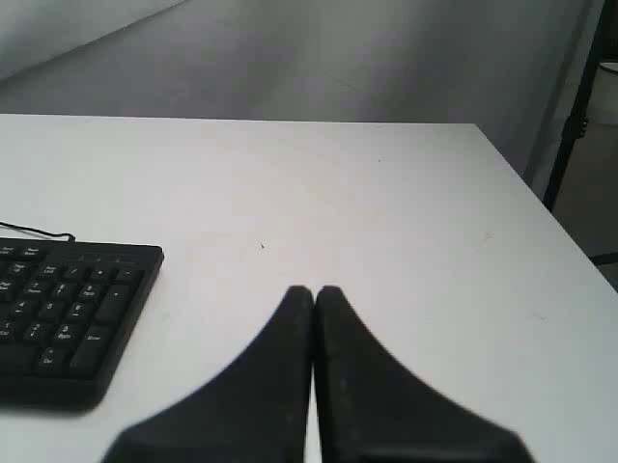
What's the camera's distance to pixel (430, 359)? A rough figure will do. About 34 cm
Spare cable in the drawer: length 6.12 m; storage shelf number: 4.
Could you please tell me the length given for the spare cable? 6.12 m
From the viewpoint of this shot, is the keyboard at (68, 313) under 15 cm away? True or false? False
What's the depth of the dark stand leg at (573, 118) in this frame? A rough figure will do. About 84 cm
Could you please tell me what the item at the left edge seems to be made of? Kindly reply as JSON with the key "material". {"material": "plastic"}
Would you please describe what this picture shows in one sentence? A dark gripper reaches over a mostly empty white table with part of a black keyboard at the left, in front of a grey backdrop.
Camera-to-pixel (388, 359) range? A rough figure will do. About 8 cm
